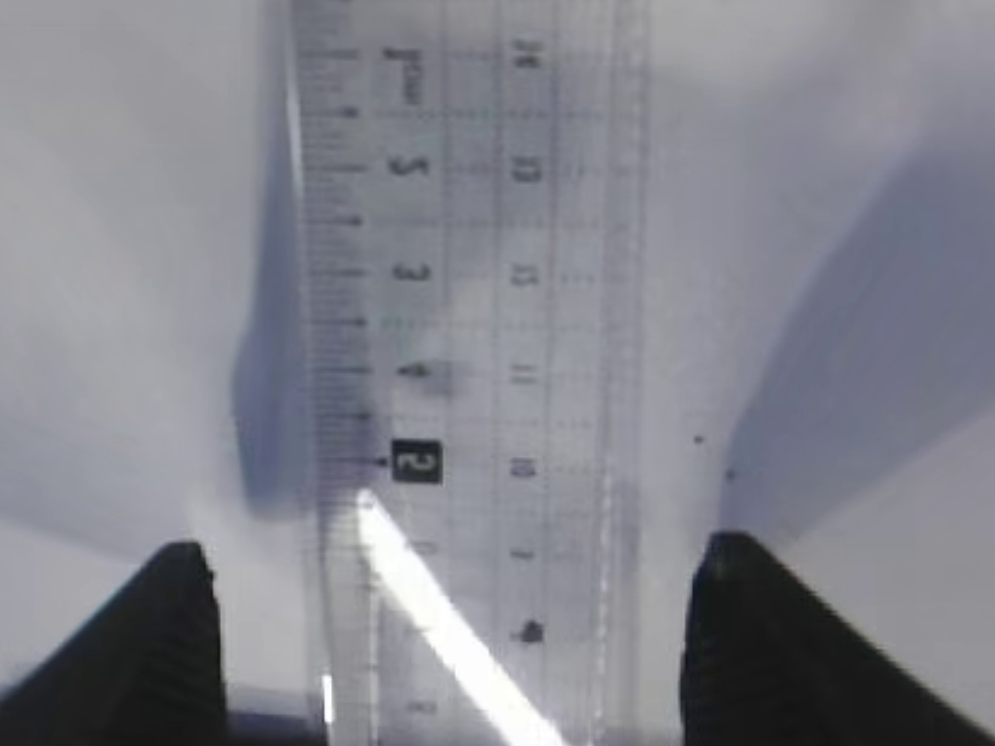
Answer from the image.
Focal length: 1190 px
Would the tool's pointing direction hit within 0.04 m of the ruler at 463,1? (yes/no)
No.
